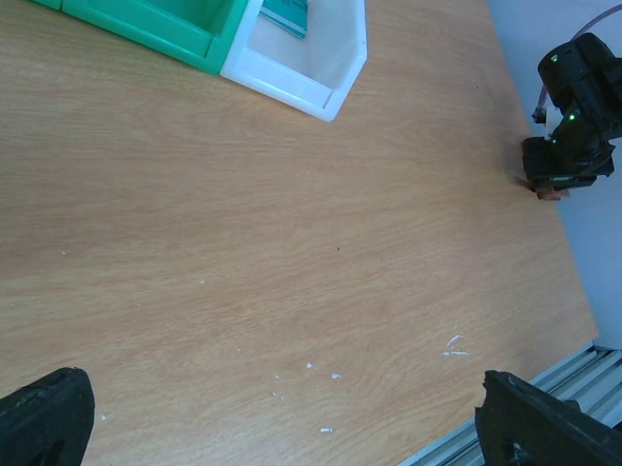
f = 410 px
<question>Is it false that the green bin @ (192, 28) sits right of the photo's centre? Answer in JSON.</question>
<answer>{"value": "yes"}</answer>
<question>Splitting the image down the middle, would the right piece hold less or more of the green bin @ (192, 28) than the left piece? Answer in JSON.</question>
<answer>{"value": "less"}</answer>
